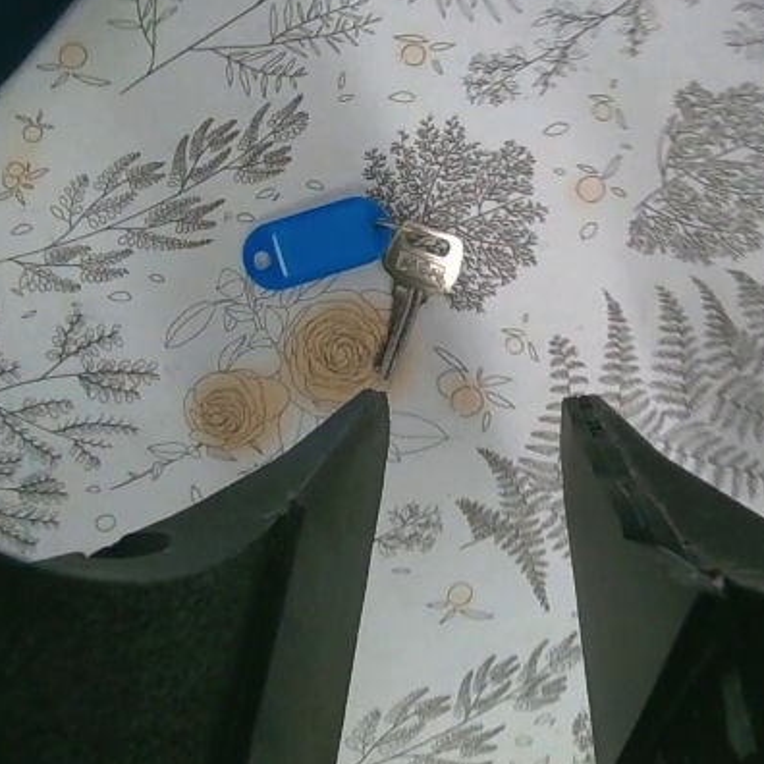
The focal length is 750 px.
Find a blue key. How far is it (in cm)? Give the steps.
Location: (340, 236)
Opposite edges: (246, 265), (389, 220)
Size in pixels = √((389 - 246)² + (265 - 220)²) = 150 px
Actual size ≈ 4.9 cm
Distance from the camera = focal length × actual size / size in pixels = 750 × 4.9 / 150 = 24.5 cm
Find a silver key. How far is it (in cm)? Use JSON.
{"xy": [421, 261], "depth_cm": 24.5}
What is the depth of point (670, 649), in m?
0.072
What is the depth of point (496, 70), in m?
0.243
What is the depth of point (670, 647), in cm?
7.2
